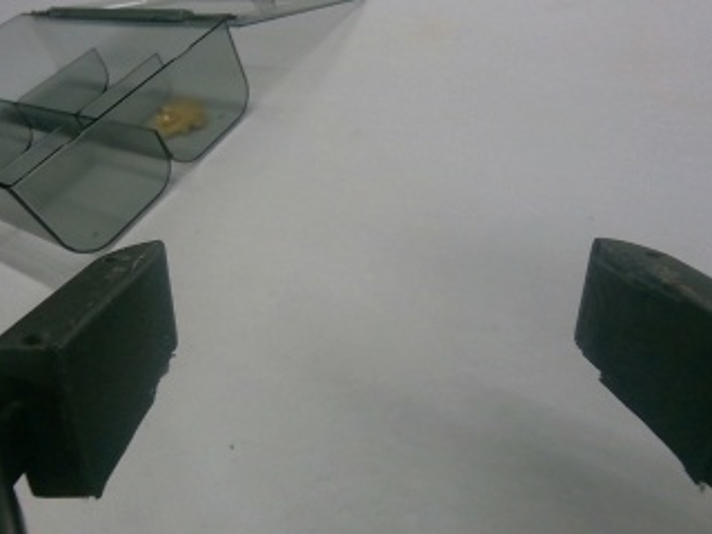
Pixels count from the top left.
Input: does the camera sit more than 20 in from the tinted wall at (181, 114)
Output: No.
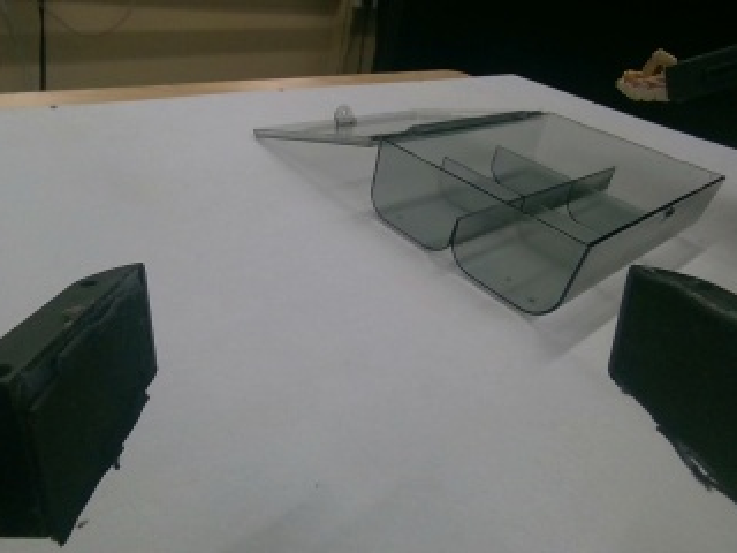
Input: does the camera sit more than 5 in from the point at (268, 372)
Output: Yes.
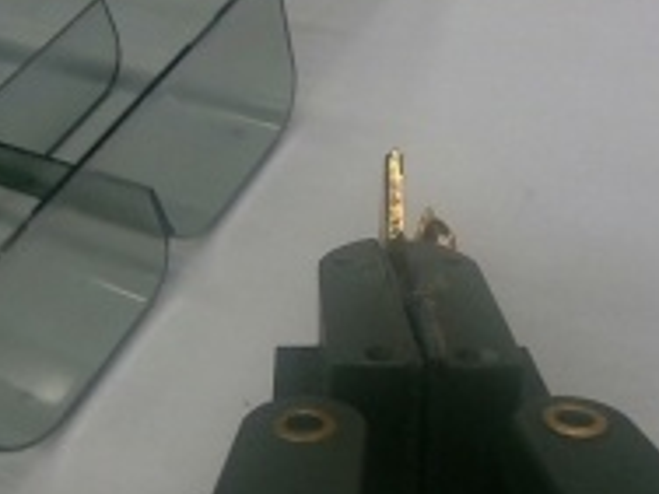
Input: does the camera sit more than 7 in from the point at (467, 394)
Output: No.
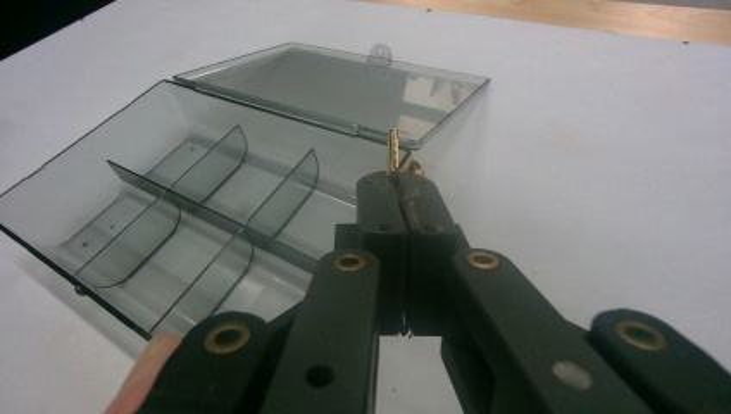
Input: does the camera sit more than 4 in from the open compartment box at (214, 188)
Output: Yes.
